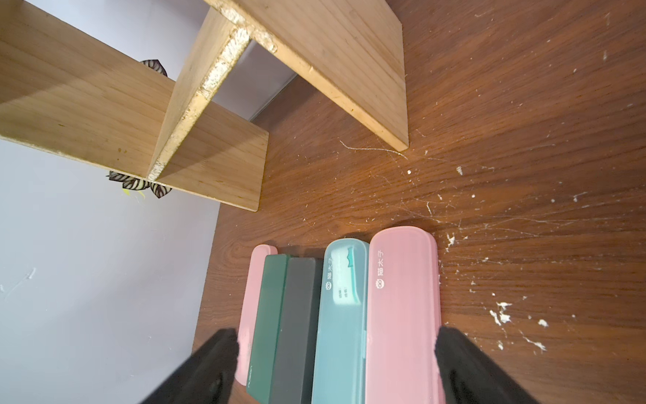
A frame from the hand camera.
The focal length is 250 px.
Operator: Compared with the spot at (108, 291), is the spot at (172, 166) closer to the camera? Return a boolean.
Robot: True
Operator: Say whether the spot at (107, 203) sits closer to the lens than the spot at (567, 29) does. Return a boolean.
Robot: False
Operator: I'd like to know which is nearer the camera: the spot at (294, 64) or the spot at (310, 361). Use a full sentence.
Robot: For the spot at (294, 64) versus the spot at (310, 361), closer to the camera is the spot at (294, 64).
Operator: camera to the spot at (616, 245) distance pls
Answer in centimeters. Use a full sentence.
Robot: The distance from the camera to the spot at (616, 245) is 15.9 cm.
Operator: Determine the distance from the spot at (616, 245) to the spot at (294, 64). Answer in centimeters. Reply in plain English.
Robot: Straight-line distance, the spot at (616, 245) to the spot at (294, 64): 25.9 cm.
